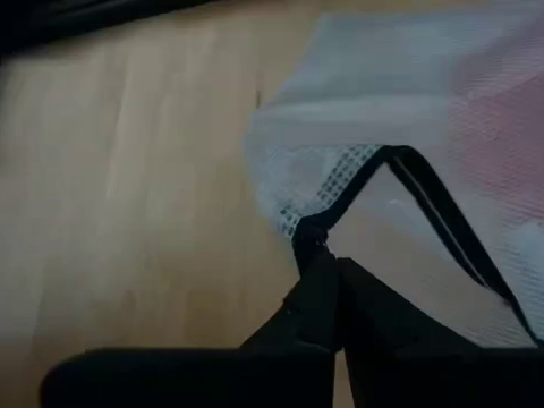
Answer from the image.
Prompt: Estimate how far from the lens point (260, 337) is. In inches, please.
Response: 2.4

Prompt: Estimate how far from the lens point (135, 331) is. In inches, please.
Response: 10.3

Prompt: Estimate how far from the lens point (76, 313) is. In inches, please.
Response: 11.2

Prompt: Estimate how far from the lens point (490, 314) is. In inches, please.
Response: 7.6

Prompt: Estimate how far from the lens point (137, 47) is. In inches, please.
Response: 14.0

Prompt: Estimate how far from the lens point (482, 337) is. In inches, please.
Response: 7.5

